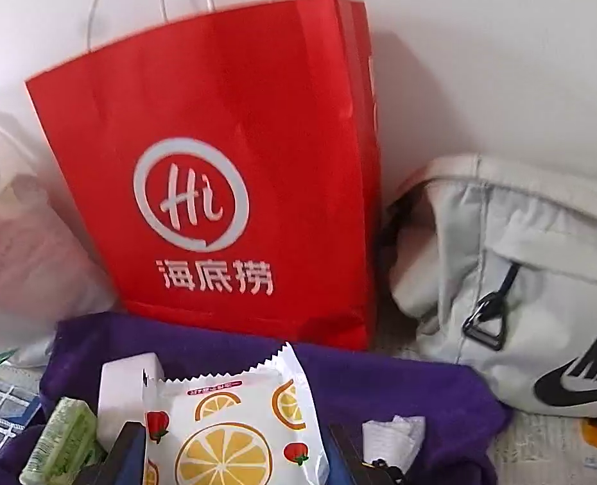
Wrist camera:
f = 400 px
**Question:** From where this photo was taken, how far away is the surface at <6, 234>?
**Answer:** 0.277m.

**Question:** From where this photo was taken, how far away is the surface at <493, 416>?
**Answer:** 0.219m.

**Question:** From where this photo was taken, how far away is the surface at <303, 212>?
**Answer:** 0.247m.

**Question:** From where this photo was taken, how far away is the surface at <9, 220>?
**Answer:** 0.283m.

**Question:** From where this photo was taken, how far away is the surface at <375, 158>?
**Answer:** 0.290m.

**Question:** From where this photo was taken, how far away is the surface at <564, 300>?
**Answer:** 0.216m.

